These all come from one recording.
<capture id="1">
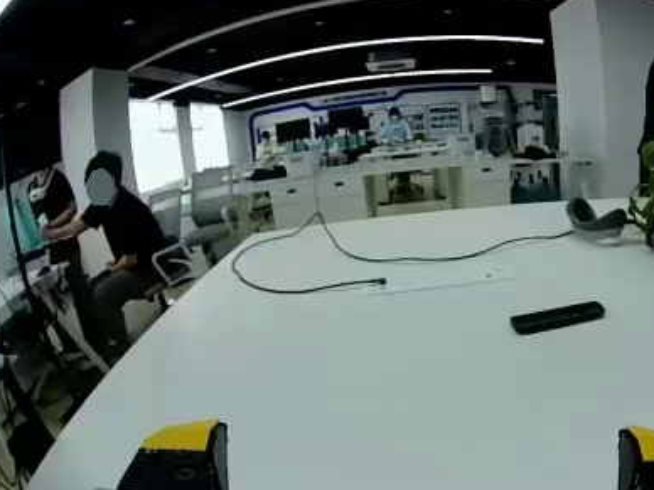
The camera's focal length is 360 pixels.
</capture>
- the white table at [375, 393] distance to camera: 39.0 centimetres.
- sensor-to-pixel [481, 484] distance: 23.2 centimetres.
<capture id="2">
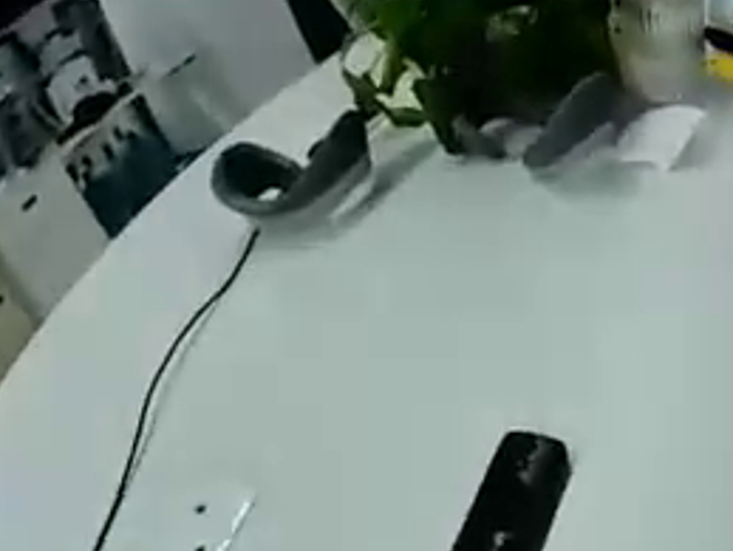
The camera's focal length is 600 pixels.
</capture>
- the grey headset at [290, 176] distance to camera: 62.7 centimetres.
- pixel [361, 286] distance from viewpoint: 48.3 centimetres.
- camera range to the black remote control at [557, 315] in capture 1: 42.2 centimetres.
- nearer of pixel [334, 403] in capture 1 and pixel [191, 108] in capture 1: Pixel [334, 403] in capture 1.
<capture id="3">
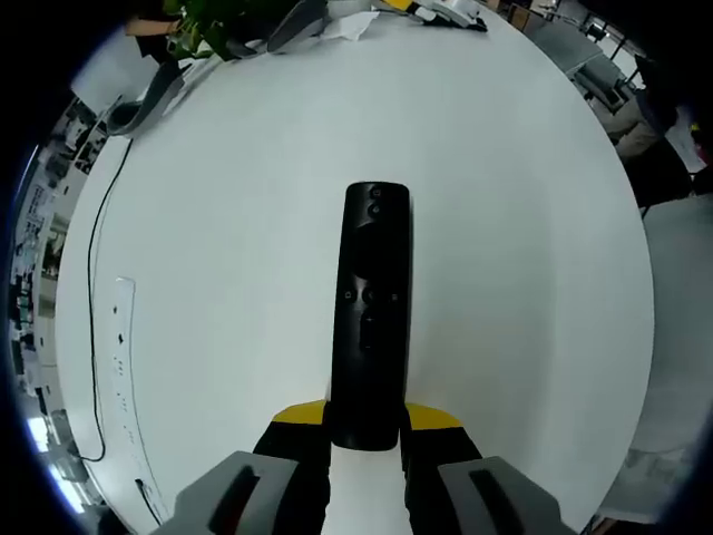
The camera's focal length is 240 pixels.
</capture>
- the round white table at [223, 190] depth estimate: 14.8 centimetres.
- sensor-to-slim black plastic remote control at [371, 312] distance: 10.8 centimetres.
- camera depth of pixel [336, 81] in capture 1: 464.5 centimetres.
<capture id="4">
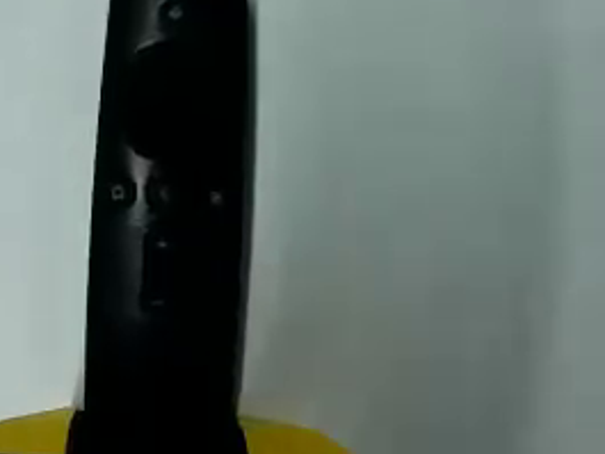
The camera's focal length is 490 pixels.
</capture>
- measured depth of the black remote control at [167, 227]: 10.4 centimetres.
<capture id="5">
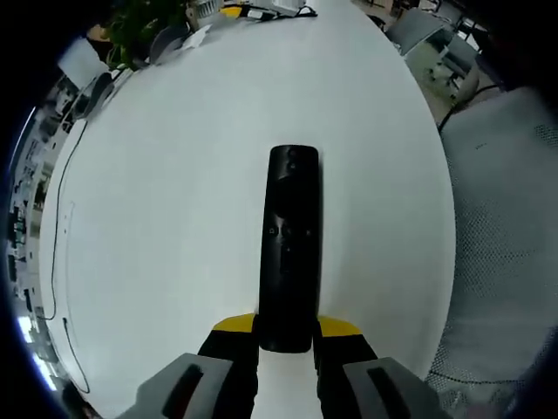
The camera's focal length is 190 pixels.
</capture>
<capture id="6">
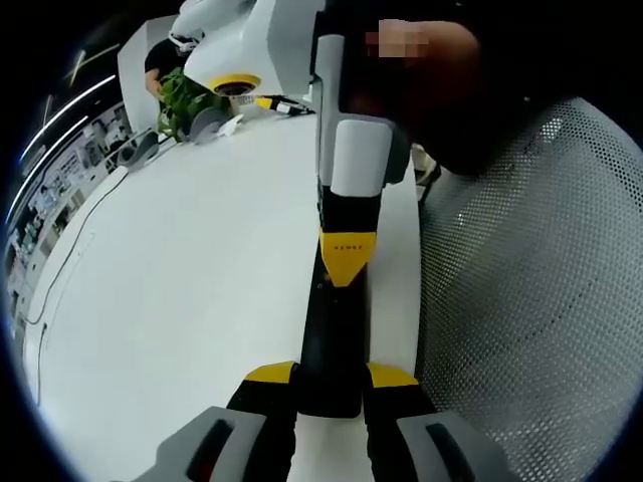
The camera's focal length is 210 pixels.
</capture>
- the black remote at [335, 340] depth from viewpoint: 11.2 centimetres.
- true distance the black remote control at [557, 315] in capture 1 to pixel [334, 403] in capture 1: 33.2 centimetres.
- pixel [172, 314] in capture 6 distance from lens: 14.0 centimetres.
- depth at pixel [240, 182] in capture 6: 25.7 centimetres.
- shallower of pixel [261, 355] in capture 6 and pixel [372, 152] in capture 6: Pixel [372, 152] in capture 6.
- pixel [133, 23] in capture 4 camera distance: 10.3 centimetres.
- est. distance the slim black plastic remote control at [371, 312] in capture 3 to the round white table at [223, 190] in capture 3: 15.0 centimetres.
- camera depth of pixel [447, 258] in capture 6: 14.6 centimetres.
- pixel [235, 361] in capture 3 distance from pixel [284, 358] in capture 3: 3.6 centimetres.
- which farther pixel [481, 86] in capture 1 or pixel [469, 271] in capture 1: Pixel [481, 86] in capture 1.
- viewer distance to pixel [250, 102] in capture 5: 15.9 centimetres.
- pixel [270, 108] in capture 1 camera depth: 501.9 centimetres.
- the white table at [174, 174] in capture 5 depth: 14.7 centimetres.
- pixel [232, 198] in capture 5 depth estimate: 14.0 centimetres.
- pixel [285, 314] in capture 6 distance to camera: 14.4 centimetres.
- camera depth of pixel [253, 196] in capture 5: 13.9 centimetres.
